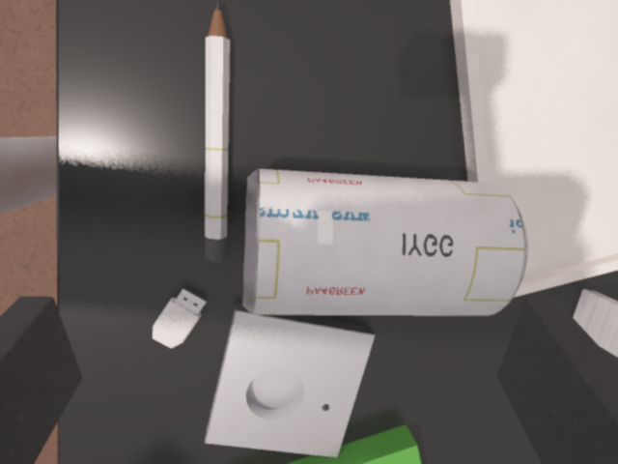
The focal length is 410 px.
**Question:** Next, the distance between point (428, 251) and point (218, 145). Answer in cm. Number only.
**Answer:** 11.0

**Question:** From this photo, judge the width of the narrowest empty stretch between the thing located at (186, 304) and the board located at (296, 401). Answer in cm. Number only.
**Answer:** 1.6

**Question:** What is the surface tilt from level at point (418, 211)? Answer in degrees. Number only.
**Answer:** 42

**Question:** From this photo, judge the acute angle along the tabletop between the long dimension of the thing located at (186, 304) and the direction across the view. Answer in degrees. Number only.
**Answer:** 55

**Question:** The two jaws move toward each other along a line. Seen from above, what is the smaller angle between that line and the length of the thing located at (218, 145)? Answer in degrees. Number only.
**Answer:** 88

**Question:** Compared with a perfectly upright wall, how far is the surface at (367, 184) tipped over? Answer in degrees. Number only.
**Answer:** 21

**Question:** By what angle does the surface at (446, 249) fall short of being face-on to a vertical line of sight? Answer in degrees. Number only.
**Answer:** 13

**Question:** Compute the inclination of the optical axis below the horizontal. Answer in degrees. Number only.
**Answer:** 74

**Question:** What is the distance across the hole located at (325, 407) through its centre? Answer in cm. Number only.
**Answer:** 0.5

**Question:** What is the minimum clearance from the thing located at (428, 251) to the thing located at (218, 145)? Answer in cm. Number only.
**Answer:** 0.9

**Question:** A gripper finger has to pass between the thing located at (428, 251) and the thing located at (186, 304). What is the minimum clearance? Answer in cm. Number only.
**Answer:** 2.8

